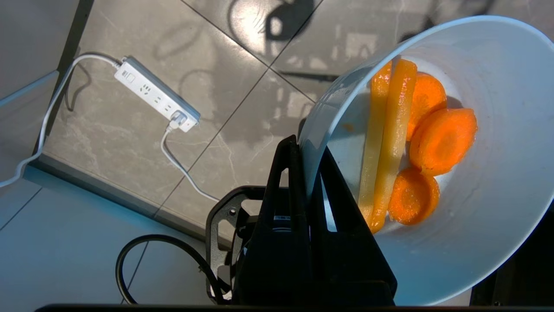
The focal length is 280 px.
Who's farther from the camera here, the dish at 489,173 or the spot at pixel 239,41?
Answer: The spot at pixel 239,41
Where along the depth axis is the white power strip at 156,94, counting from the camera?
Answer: 672 mm
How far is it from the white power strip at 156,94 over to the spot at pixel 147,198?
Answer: 409 mm
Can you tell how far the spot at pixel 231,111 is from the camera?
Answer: 733 mm
